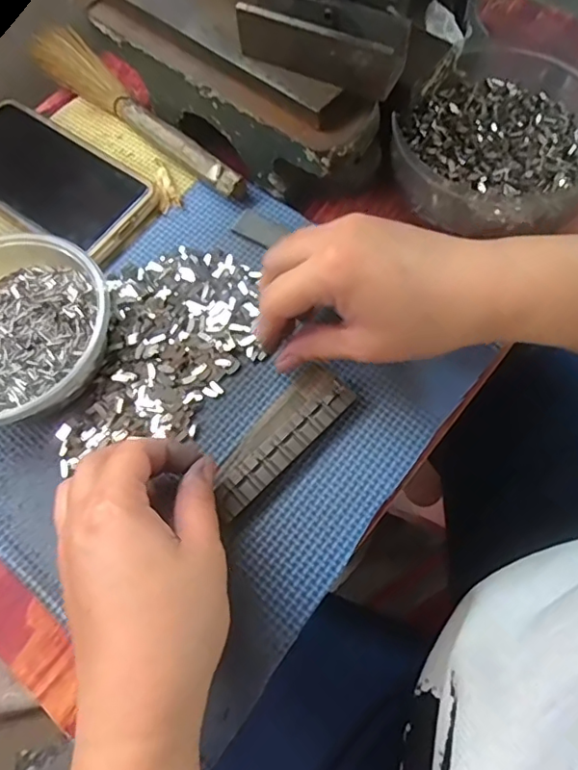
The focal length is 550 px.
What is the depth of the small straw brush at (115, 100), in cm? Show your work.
Edge pixels: (43, 30), (236, 198)
Real size parallel to the image plane ≈ 18.6 cm
Size in pixels = sqrt((236 - 43)^2 + (198 - 30)^2) = 256 px
Distance from the camera = focal length * real size / size in pixels = 550 * 18.6 / 256 = 40.0 cm
